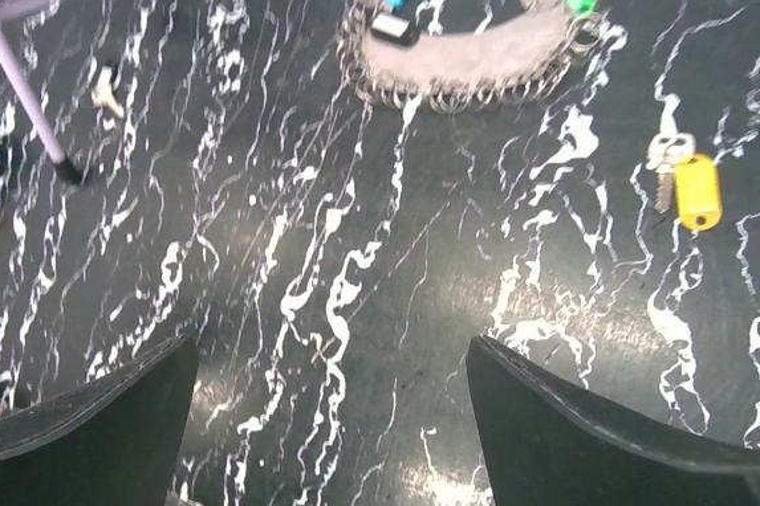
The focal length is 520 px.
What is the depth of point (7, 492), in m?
0.064
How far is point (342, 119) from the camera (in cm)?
43.6
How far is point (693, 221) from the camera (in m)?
0.327
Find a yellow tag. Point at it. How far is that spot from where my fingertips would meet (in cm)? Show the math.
Where the fingertips would meet: at (331, 348), depth ≈ 14.9 cm
Yellow tag: at (696, 174), depth ≈ 32.8 cm
Ahead = object depth - fingertip depth = 32.8 - 14.9 = 17.9 cm
Right of the fingertips ≈ 23.2 cm
Down from the fingertips ≈ -8.7 cm
Distance = √(ahead² + right² + down²) = √(17.9² + 23.2² + (-8.7)²) = 30.6 cm
